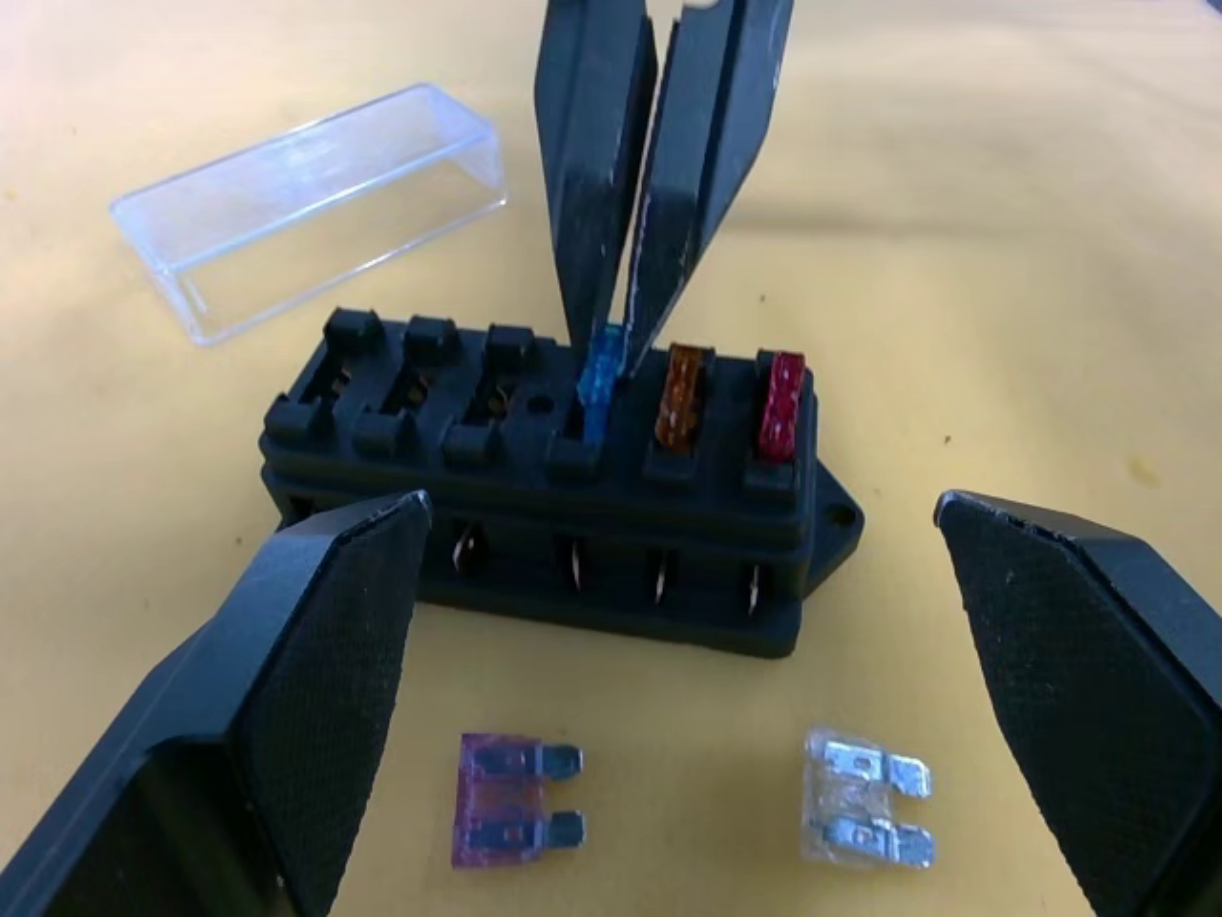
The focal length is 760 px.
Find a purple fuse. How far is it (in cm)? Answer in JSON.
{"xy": [510, 799], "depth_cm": 11.6}
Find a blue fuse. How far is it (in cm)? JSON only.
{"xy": [598, 369], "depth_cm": 13.0}
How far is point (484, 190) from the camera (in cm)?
22.4
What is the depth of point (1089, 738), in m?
0.071
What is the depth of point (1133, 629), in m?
0.065
